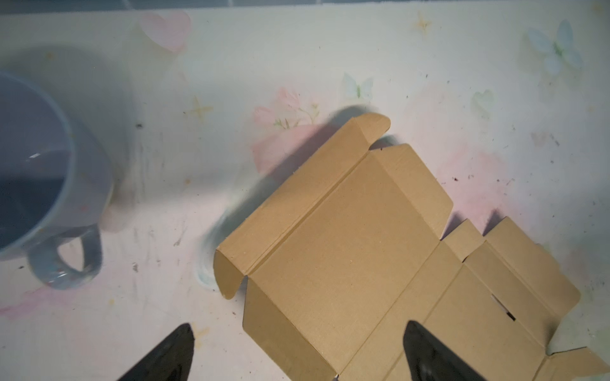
Query: What's the camera depth reading for the spot at pixel x=532, y=48? Answer in a sentence.
Result: Along the camera's viewing axis, the spot at pixel x=532, y=48 is 13.6 in out.
Query: Give me the depth of the box at pixel x=362, y=246. Answer in a sentence.
Result: The distance from the camera to the box at pixel x=362, y=246 is 10.0 in.
Query: The spot at pixel x=446, y=96 or the spot at pixel x=74, y=303, farther from camera? Answer in a sentence.
Result: Depth comparison of the spot at pixel x=446, y=96 and the spot at pixel x=74, y=303: the farther is the spot at pixel x=446, y=96.
Query: Tell me the distance from the viewpoint to the spot at pixel x=491, y=48. Answer in a sentence.
Result: The depth at the spot at pixel x=491, y=48 is 13.0 in.
Query: Compare the depth of the spot at pixel x=542, y=107 and the spot at pixel x=318, y=46; which is closer to the camera? Answer in a sentence.
Result: Between the spot at pixel x=542, y=107 and the spot at pixel x=318, y=46, the one more in the foreground is the spot at pixel x=318, y=46.
